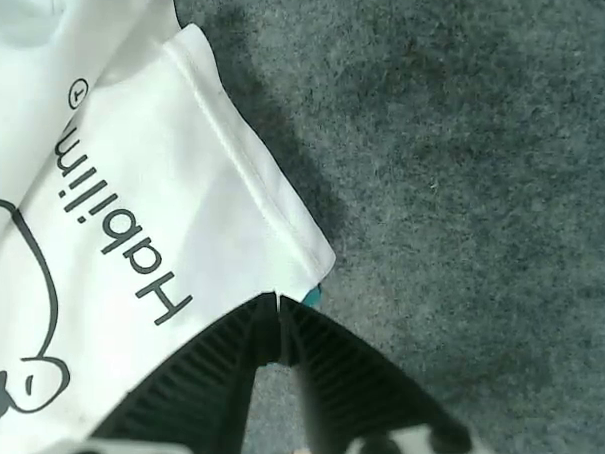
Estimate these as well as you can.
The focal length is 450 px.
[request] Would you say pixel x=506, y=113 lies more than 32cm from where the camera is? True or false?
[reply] false
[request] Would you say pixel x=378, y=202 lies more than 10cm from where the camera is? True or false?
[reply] true
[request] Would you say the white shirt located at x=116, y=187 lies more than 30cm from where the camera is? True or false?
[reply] false
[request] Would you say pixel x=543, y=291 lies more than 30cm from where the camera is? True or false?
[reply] false
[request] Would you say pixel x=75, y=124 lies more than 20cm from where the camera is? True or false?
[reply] false
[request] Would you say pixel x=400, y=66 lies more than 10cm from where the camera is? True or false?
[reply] true
